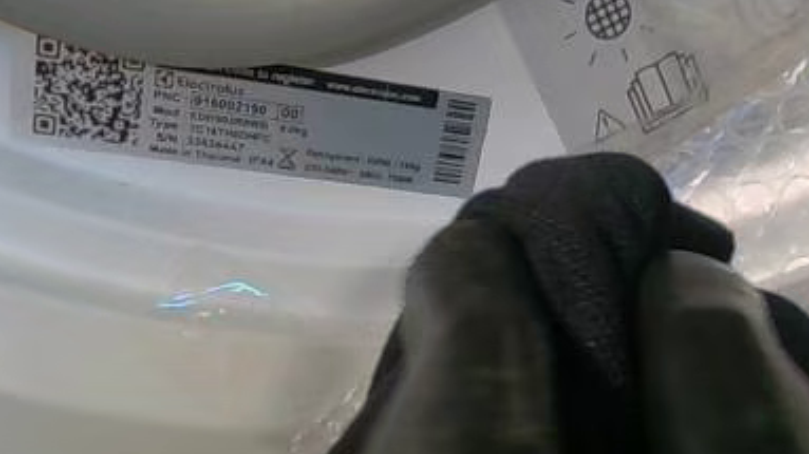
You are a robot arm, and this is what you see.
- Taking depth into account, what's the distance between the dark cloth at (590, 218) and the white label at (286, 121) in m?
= 0.093
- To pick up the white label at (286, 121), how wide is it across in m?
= 0.020
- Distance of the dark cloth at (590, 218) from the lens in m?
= 0.088
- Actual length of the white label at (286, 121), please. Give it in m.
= 0.086
